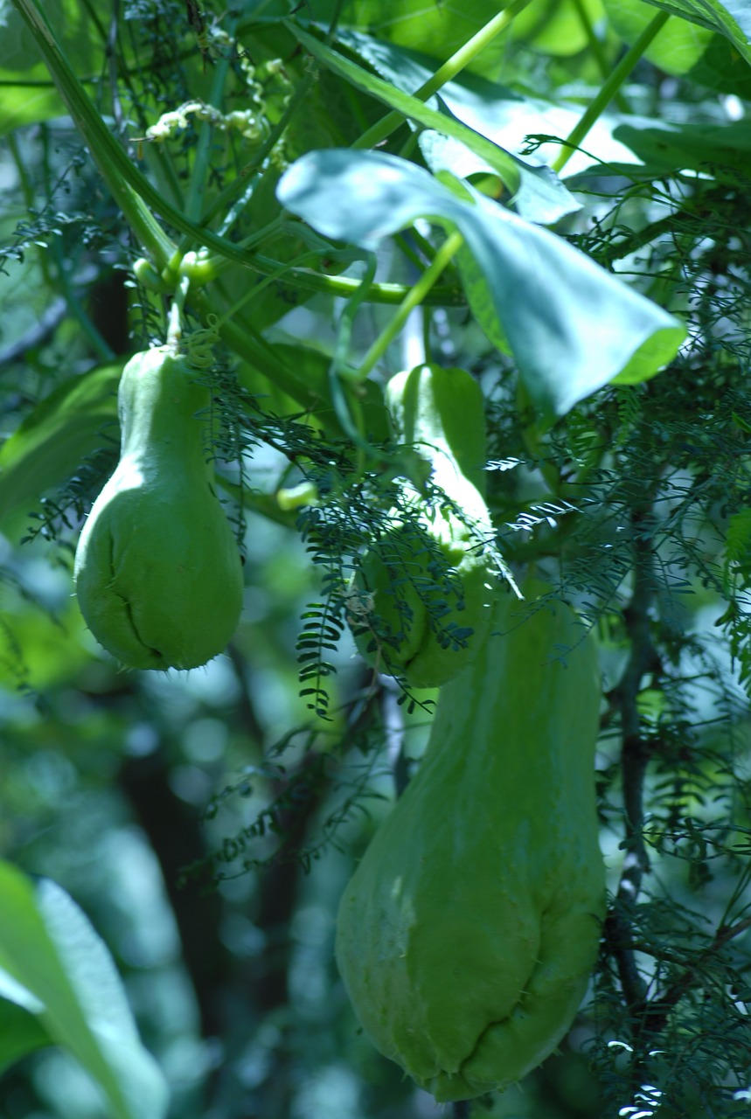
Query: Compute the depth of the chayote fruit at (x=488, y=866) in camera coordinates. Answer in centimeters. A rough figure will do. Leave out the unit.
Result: 61
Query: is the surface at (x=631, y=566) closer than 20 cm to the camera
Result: no
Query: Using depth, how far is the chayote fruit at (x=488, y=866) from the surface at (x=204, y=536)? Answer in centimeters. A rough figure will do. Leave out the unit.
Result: 16
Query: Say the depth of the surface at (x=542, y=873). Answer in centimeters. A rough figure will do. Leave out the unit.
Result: 61
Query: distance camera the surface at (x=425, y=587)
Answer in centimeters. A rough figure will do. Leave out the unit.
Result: 56
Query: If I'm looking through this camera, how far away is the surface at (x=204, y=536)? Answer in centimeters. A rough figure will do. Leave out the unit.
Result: 56
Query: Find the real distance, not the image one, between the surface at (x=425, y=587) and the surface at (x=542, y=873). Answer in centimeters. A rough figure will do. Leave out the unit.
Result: 12
